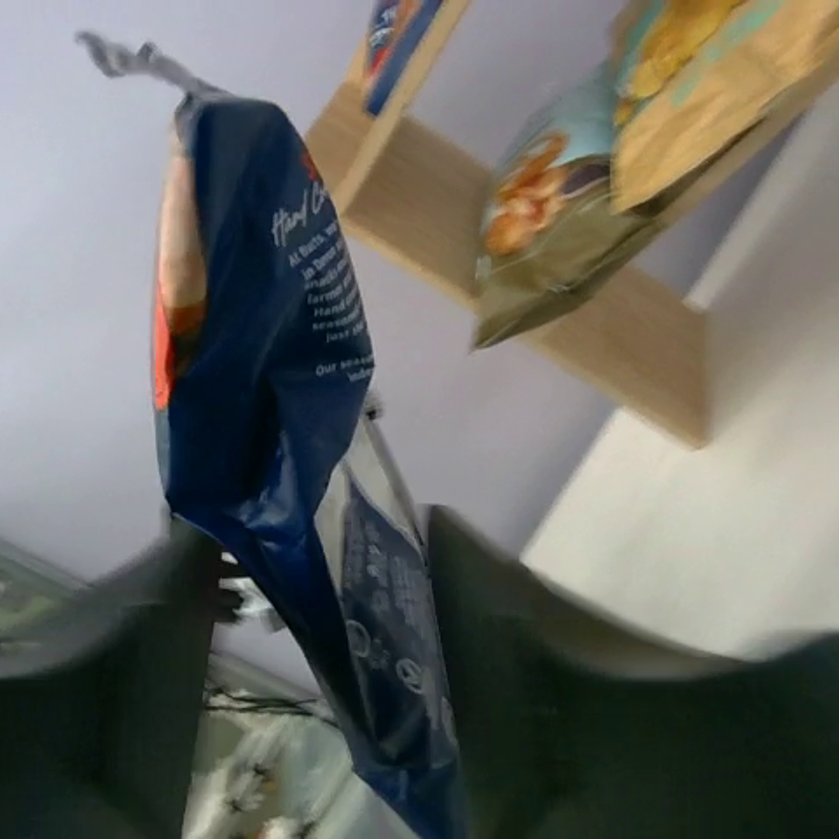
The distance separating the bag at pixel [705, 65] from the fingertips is four hundred thirty millimetres.
